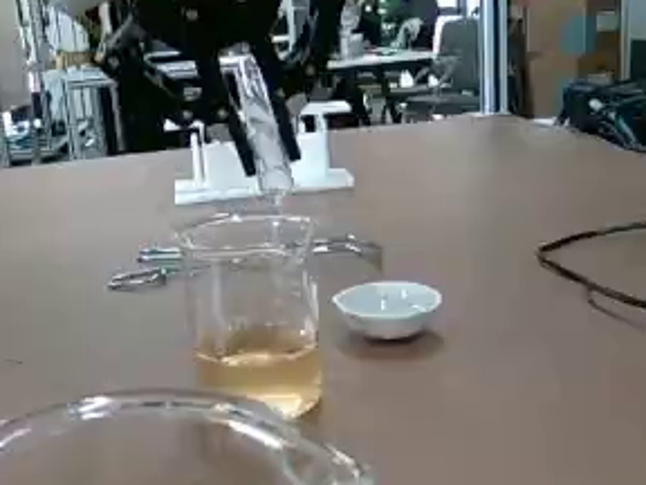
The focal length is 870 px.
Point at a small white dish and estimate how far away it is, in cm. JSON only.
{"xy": [382, 308], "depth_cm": 55.9}
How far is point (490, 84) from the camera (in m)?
1.532
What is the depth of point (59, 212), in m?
1.089
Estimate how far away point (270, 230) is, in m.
0.474
